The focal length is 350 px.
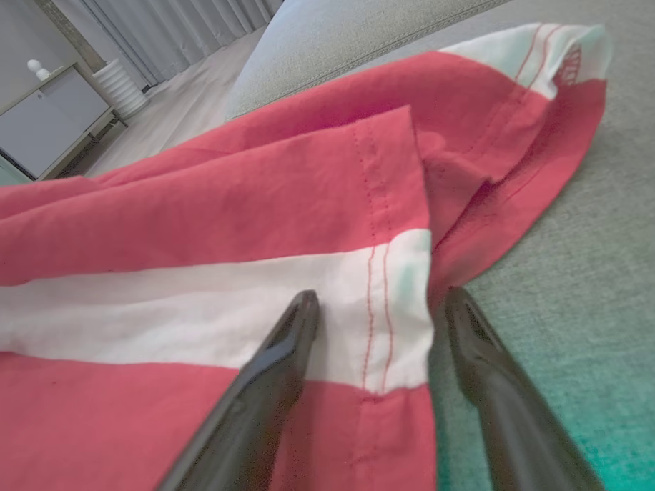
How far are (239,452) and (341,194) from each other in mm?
78

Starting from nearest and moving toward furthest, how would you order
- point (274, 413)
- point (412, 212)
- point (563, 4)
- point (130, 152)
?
point (274, 413) → point (412, 212) → point (563, 4) → point (130, 152)

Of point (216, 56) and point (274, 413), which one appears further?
point (216, 56)

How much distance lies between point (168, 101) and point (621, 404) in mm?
3204

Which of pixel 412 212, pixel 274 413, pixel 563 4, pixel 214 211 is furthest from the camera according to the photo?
pixel 563 4

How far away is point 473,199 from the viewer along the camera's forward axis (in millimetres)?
120

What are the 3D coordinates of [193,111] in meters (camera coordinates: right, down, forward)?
(-0.779, -0.783, 2.250)

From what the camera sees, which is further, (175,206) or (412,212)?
(175,206)

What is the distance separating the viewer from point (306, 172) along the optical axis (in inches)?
4.75

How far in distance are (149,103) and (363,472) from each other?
3577mm

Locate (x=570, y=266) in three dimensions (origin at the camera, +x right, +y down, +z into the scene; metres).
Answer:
(0.069, 0.006, 0.092)

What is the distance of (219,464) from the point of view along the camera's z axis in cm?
6.1

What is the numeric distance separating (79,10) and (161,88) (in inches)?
33.34

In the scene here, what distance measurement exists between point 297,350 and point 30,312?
13.0 centimetres

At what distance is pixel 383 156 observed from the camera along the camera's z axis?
0.113m

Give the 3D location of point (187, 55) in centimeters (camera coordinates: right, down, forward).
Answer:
(-126.5, -173.9, 352.2)

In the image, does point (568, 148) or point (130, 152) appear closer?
point (568, 148)

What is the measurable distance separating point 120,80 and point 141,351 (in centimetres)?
348.8

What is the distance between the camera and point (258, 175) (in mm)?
124

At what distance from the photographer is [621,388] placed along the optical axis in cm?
6.9

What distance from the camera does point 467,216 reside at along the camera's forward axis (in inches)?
4.60

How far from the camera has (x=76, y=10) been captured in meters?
3.218

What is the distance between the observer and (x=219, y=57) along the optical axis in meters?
3.138
